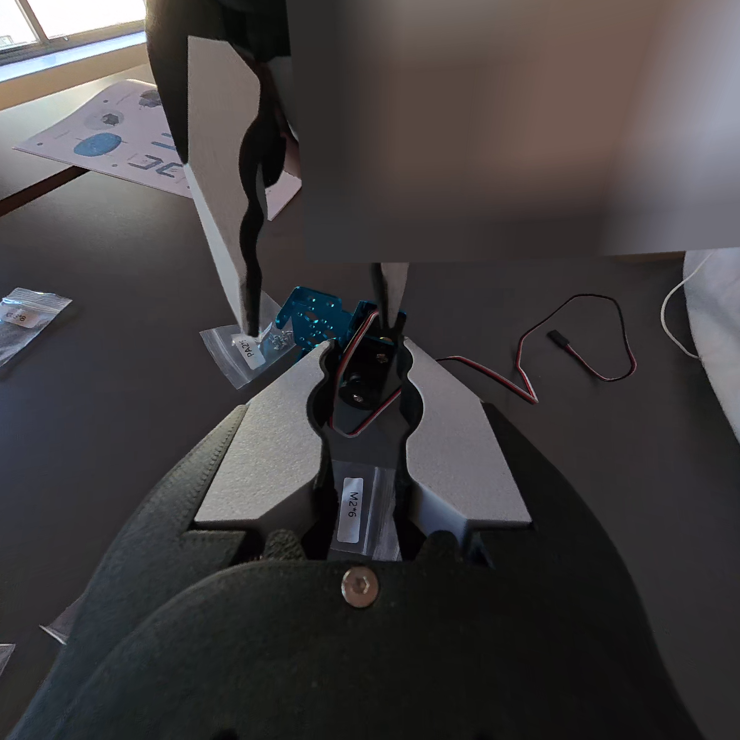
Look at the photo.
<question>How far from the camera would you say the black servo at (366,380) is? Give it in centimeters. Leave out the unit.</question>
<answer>14.1</answer>
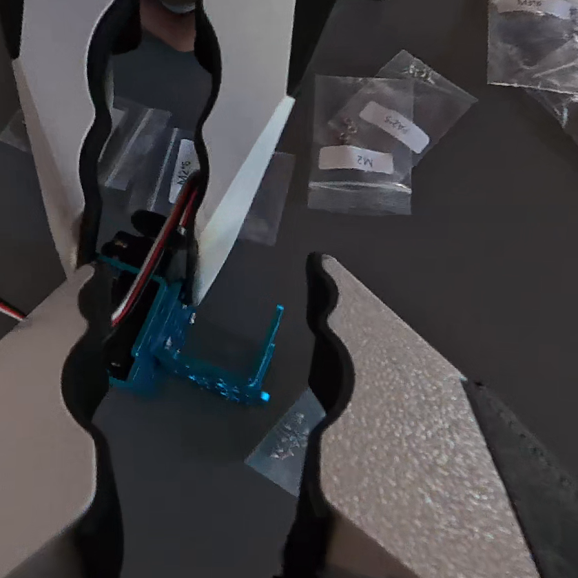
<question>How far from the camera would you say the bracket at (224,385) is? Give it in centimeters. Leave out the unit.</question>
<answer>16.2</answer>
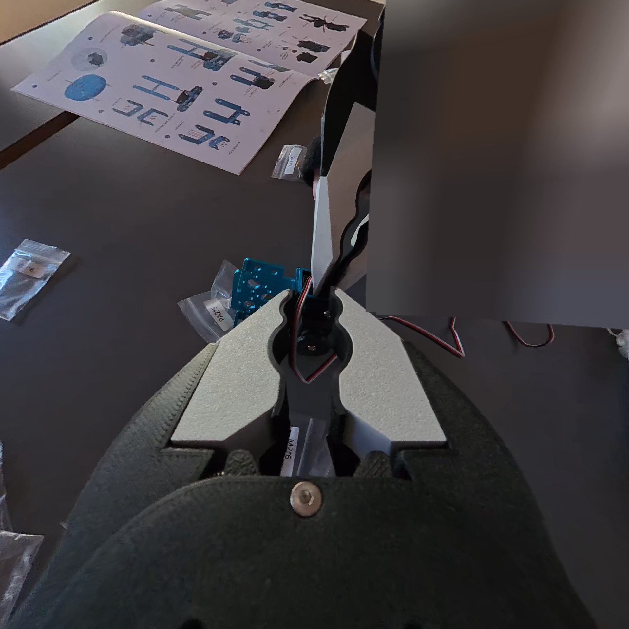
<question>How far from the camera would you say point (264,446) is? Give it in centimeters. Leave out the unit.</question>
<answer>7.3</answer>
